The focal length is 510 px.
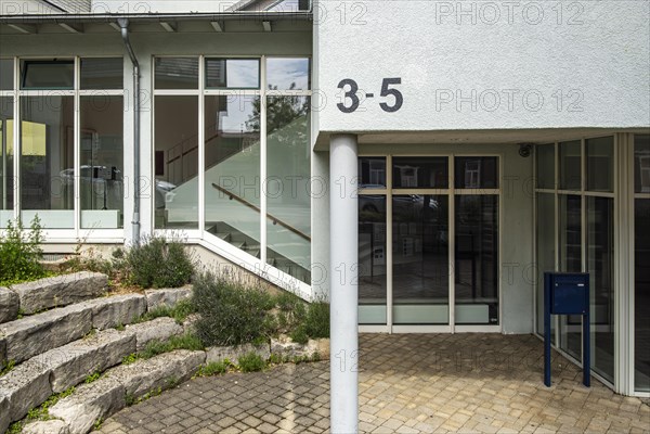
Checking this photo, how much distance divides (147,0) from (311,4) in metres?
3.01

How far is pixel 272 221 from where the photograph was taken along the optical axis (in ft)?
27.9

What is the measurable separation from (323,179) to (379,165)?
0.97 m

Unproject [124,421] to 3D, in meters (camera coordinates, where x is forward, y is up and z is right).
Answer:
(5.14, -2.04, -2.01)

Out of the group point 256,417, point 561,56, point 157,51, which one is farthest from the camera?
point 157,51

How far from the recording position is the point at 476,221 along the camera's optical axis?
27.7ft

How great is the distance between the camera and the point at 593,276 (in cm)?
645

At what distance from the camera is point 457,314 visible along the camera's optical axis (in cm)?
844

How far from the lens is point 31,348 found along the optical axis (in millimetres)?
5355

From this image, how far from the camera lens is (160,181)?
8398 mm

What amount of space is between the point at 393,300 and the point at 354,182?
470cm

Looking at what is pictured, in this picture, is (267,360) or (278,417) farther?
(267,360)

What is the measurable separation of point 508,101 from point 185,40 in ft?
19.3

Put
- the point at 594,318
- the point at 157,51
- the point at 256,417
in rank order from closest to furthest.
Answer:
1. the point at 256,417
2. the point at 594,318
3. the point at 157,51

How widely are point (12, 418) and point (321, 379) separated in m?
3.27

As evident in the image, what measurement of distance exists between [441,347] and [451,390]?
1.60m

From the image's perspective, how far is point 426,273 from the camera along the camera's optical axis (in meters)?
8.50

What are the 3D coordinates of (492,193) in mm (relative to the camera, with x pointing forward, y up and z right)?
(8367, 379, 2723)

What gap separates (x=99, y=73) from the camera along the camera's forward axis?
838 cm

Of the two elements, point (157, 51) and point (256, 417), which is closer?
point (256, 417)

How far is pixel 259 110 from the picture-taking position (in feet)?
27.7

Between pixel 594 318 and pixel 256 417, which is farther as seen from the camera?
pixel 594 318

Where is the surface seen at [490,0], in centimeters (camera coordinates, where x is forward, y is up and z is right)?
(418, 176, 134)
